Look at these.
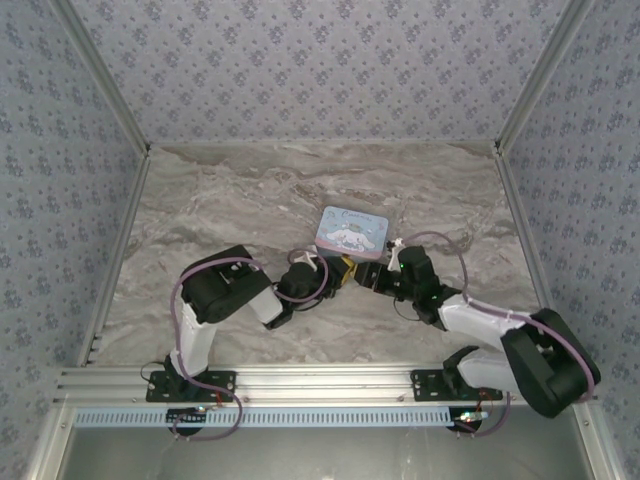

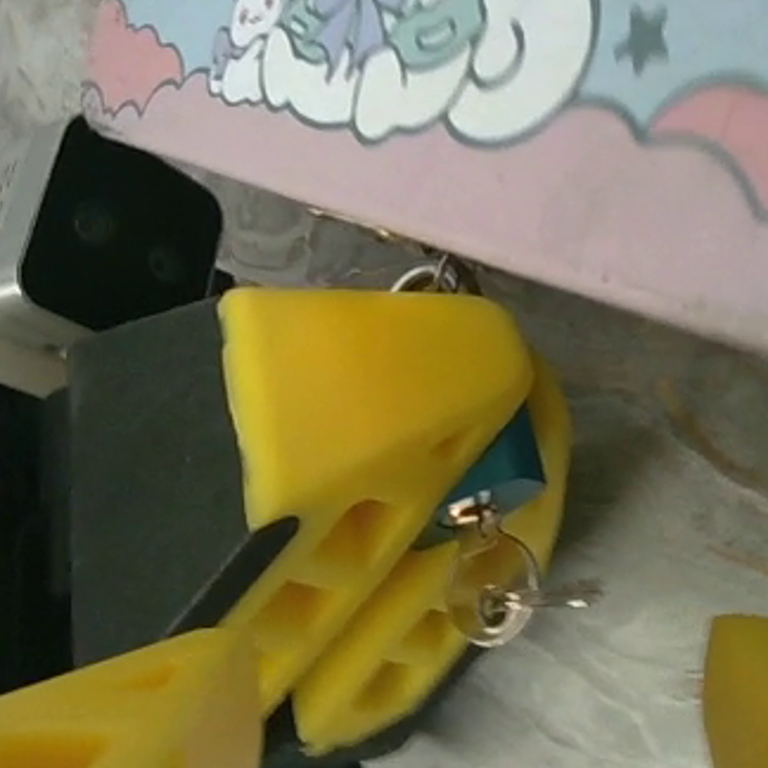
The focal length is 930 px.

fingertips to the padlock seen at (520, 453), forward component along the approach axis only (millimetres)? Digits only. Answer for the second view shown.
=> 32
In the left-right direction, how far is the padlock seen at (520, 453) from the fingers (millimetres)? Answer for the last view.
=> 5 right
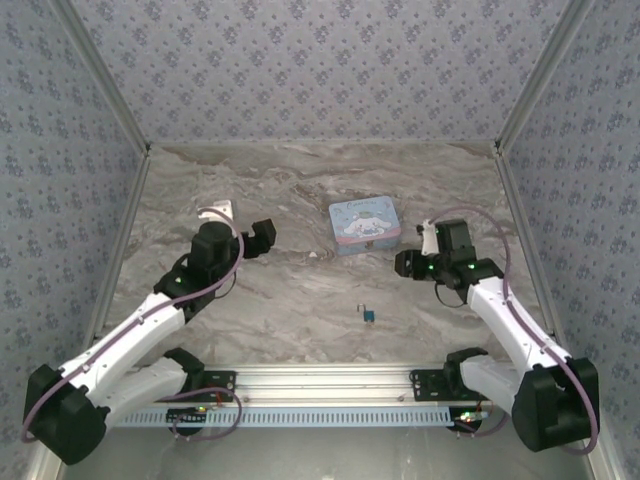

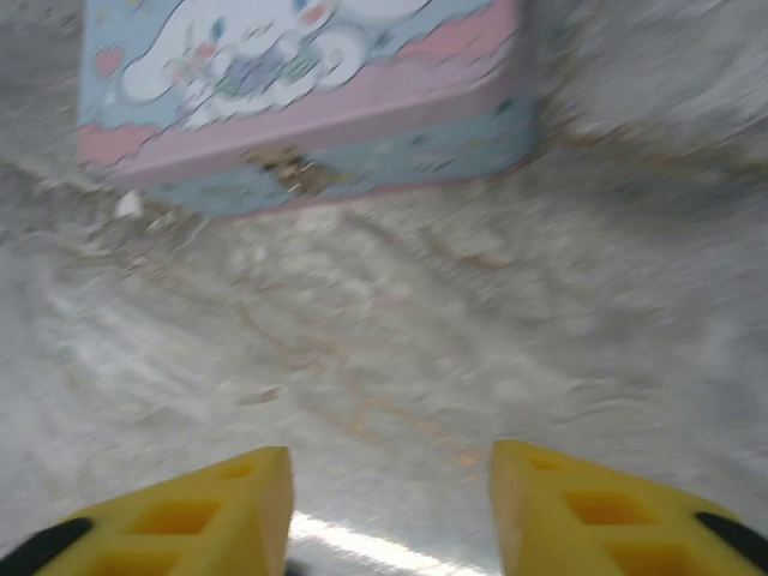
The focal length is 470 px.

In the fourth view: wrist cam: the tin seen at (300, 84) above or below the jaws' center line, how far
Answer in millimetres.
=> 66 up
